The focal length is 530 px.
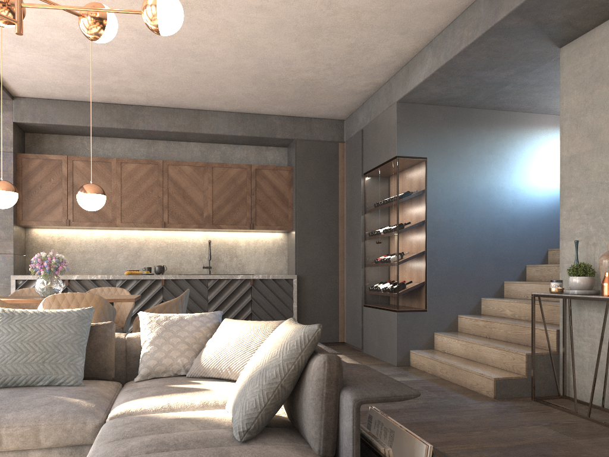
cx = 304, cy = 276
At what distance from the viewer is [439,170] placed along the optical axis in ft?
18.3

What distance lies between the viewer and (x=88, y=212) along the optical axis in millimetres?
6500

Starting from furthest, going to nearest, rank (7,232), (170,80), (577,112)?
(7,232), (170,80), (577,112)

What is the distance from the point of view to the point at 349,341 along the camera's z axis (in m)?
6.89

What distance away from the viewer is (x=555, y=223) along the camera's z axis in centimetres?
592

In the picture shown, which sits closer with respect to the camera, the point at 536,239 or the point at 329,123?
the point at 536,239

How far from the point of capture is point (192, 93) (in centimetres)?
607

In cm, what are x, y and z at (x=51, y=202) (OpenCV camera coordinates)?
(-308, -91, 640)

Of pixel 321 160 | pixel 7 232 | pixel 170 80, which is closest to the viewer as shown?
pixel 170 80

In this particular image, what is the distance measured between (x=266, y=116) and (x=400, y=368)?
145 inches

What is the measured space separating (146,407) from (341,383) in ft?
3.55

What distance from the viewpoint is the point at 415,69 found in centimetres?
503

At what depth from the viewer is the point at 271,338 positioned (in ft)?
7.02

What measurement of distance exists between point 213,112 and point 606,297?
201 inches

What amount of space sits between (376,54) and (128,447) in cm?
439

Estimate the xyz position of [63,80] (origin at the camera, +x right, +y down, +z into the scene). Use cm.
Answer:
(-259, -212, 565)

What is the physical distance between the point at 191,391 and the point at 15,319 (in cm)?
110

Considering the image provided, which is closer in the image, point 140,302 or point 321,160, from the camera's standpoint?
point 140,302

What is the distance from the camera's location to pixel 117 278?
634 centimetres

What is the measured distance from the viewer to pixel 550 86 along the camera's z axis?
198 inches

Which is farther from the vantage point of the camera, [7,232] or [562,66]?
[7,232]

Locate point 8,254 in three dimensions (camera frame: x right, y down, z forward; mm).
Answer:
(-3472, -254, 6163)

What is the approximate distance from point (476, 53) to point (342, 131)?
9.83 ft
